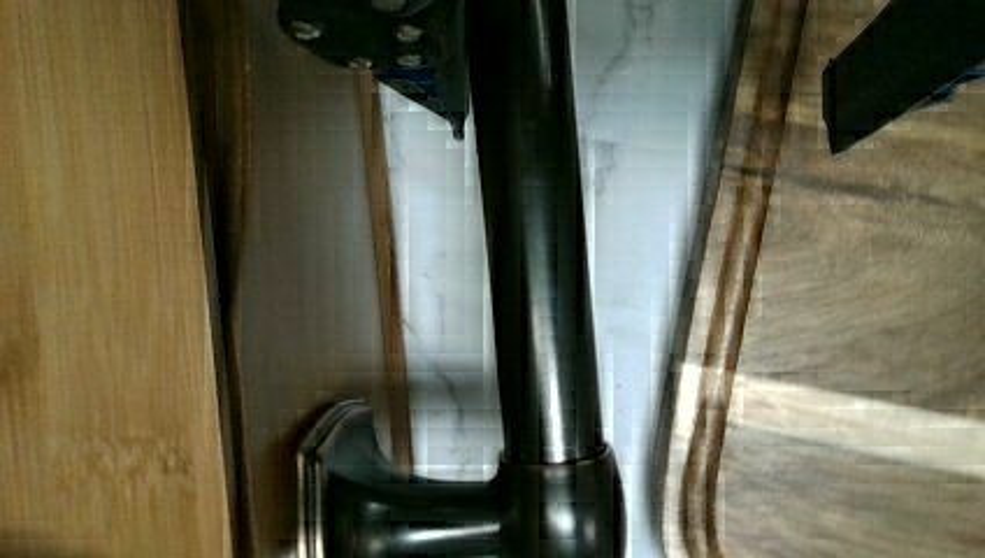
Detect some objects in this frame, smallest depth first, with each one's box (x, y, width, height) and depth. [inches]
- wooden cutting board: [0, 0, 232, 558]; 4.2 in
- black metal faucet: [279, 0, 346, 558]; 5.7 in
- wooden cutting board: [664, 0, 321, 558]; 8.2 in

